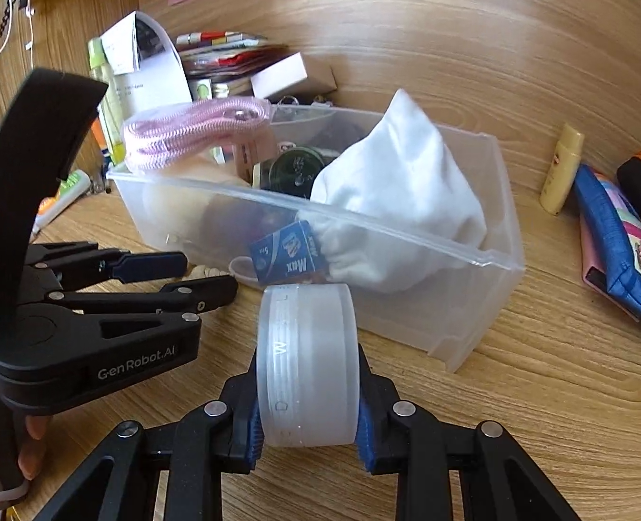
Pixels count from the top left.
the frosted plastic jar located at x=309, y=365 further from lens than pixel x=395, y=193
nope
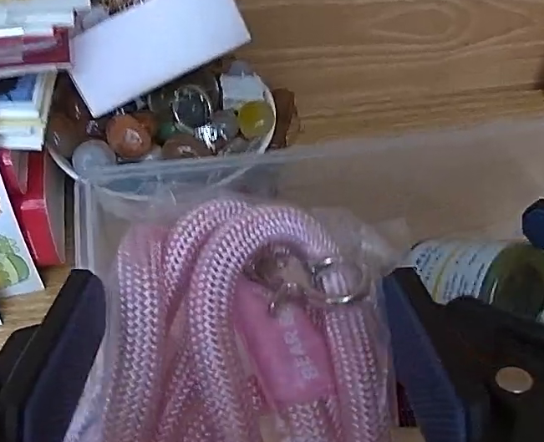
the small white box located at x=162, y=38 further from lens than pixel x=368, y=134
nope
